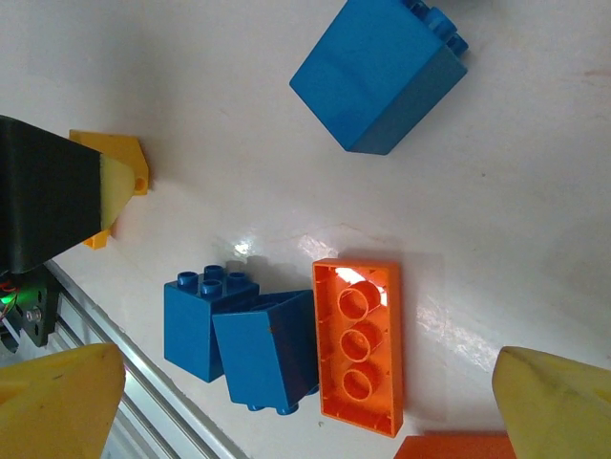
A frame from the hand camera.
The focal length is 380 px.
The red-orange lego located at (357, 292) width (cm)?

About 3.2 cm

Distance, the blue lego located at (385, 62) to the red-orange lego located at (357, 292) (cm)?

About 7.7 cm

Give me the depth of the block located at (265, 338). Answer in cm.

About 14.1 cm

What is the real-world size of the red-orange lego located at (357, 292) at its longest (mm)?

About 64 mm

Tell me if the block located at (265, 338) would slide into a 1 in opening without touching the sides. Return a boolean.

False

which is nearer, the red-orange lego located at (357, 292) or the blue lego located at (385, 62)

The blue lego

